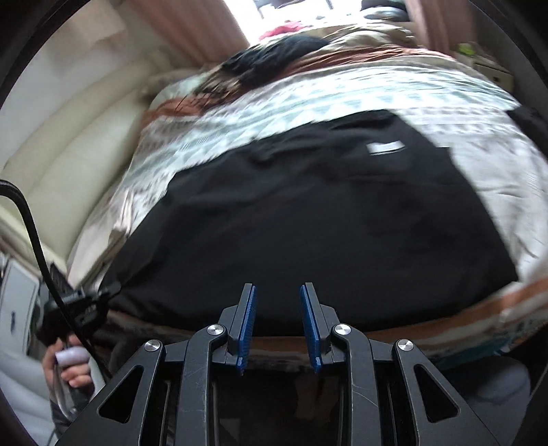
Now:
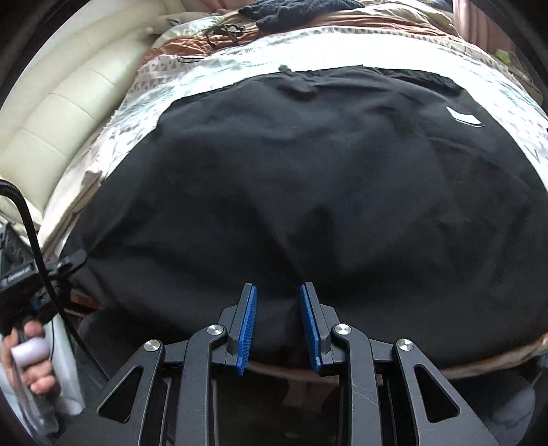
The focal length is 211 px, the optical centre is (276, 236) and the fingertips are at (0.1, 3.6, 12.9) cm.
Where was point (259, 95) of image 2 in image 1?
[236, 166]
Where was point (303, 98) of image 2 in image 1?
[264, 167]
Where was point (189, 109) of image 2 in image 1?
[190, 180]
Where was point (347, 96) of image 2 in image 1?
[293, 159]
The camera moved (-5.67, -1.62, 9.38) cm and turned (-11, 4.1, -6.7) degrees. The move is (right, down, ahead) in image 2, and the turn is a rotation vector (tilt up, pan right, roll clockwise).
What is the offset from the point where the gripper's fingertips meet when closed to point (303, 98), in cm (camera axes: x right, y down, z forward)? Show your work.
In image 1: (264, 167)
Lens distortion: too large to triangulate
Depth ≈ 19.4 cm
Right of the camera ≈ 2.9 cm
Down from the camera ≈ -15.0 cm
Offset = (right, down, depth) - fingertips = (2.9, -15.0, 19.4) - (0.1, 3.6, 12.9) = (2.8, -18.6, 6.5) cm
Between the fingers? no
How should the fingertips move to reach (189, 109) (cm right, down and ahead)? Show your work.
In image 1: (190, 180)
Lens distortion: too large to triangulate
Depth ≈ 22.8 cm
Right of the camera ≈ -11.7 cm
Down from the camera ≈ -16.9 cm
Offset = (right, down, depth) - fingertips = (-11.7, -16.9, 22.8) - (0.1, 3.6, 12.9) = (-11.8, -20.5, 9.9) cm
Between the fingers? no
